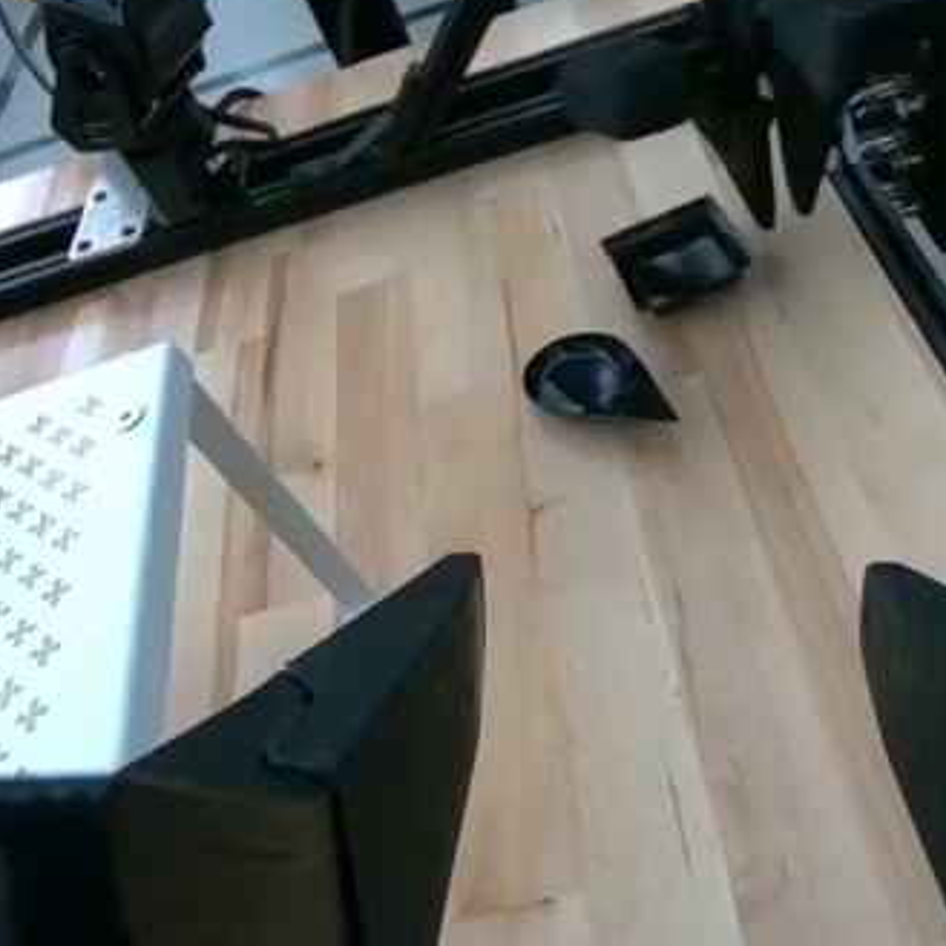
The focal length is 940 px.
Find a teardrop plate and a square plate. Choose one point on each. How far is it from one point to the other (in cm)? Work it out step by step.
Teardrop plate: pixel (596, 380), depth ≈ 41.8 cm
Square plate: pixel (680, 260), depth ≈ 45.7 cm
Gap across the image ≈ 7.4 cm
Depth gap = 45.7 − 41.8 = 3.9 cm
Straight-line distance = √(gap across the image² + depth gap²) = √(7.4² + 3.9²) = 8.4 cm
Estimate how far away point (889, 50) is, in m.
0.353
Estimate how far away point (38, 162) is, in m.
2.760
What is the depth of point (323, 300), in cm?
52.5
